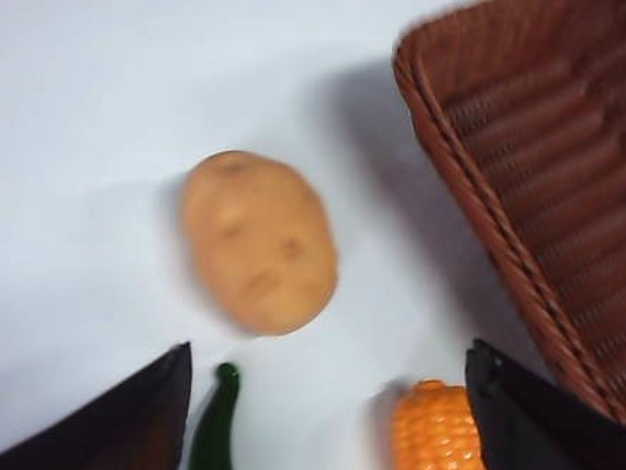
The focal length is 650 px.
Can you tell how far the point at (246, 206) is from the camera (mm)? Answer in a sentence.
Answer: The point at (246, 206) is at a depth of 288 millimetres.
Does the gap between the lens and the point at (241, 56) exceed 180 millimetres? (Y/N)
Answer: Y
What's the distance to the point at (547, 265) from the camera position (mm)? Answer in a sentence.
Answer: The point at (547, 265) lies at roughly 377 millimetres from the camera.
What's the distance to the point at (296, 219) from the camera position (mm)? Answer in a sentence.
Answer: The point at (296, 219) has a depth from the camera of 295 millimetres.
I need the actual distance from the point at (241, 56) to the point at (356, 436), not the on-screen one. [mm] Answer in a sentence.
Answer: The Euclidean distance from the point at (241, 56) to the point at (356, 436) measures 240 millimetres.
